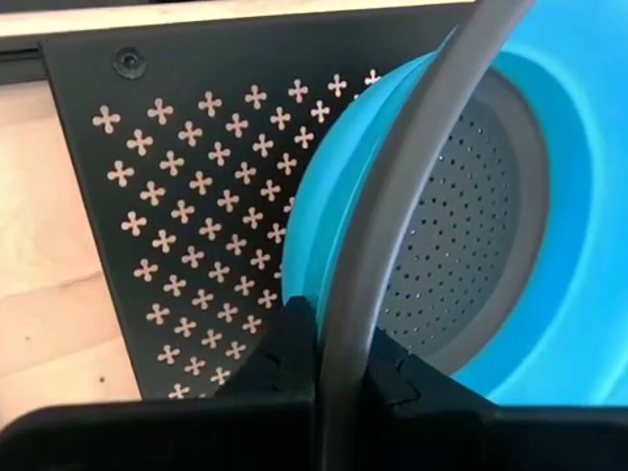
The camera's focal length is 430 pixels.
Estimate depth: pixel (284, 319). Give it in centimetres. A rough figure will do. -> 9 cm.
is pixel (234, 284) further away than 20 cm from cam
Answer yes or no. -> No.
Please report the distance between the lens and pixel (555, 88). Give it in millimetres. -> It's roughly 165 mm from the lens.
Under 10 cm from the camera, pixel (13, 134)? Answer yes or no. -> No.
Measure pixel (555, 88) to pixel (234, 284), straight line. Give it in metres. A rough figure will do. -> I get 0.14 m.
